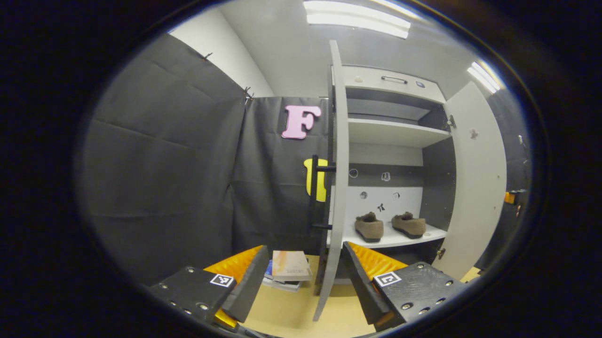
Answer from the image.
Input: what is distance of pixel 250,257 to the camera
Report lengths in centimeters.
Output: ~12 centimeters.
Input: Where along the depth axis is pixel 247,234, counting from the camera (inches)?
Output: ~40 inches.
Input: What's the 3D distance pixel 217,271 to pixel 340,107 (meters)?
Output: ~0.26 meters.
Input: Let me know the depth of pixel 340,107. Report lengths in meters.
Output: ~0.20 meters.
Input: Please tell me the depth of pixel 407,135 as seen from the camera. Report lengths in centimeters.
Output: ~52 centimeters.
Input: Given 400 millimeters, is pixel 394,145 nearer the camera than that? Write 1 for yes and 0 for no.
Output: 0
